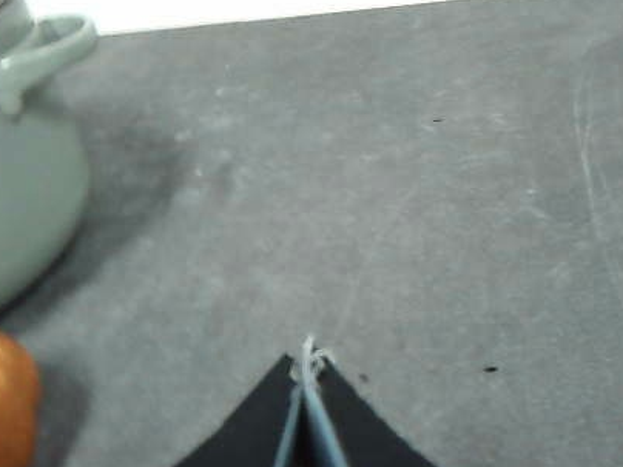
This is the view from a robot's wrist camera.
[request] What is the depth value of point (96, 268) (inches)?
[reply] 15.1 in
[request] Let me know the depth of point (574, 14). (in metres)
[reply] 0.643 m
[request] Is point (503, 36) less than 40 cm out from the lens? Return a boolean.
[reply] false
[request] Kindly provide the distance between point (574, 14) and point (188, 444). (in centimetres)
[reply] 54.8 cm
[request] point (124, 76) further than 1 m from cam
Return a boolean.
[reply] false
